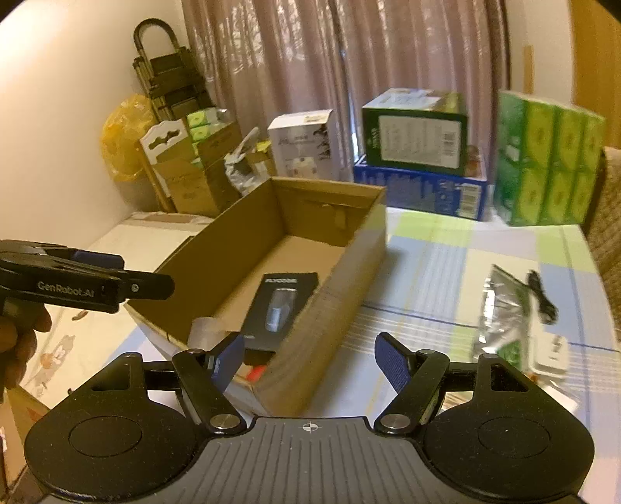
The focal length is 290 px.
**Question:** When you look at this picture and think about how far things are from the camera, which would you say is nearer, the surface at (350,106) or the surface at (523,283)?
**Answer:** The surface at (523,283)

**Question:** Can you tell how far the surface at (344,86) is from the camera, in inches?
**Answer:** 52.2 inches

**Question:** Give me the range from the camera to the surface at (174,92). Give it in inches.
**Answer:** 58.8 inches

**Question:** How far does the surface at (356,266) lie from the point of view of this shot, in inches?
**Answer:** 13.9 inches

